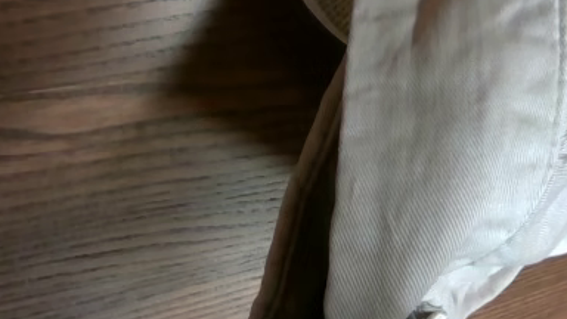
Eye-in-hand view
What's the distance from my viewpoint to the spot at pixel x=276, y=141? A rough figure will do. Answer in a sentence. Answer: The camera is 7 inches from the spot at pixel x=276, y=141.
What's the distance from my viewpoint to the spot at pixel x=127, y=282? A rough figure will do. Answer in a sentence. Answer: The camera is 7 inches from the spot at pixel x=127, y=282.
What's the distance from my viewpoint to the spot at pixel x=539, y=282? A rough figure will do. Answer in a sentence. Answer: The camera is 10 inches from the spot at pixel x=539, y=282.
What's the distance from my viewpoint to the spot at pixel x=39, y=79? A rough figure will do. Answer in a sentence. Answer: The camera is 6 inches from the spot at pixel x=39, y=79.
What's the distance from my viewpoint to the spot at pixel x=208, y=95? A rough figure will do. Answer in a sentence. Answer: The camera is 7 inches from the spot at pixel x=208, y=95.
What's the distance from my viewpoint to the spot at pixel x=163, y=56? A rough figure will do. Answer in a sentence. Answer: The camera is 6 inches from the spot at pixel x=163, y=56.
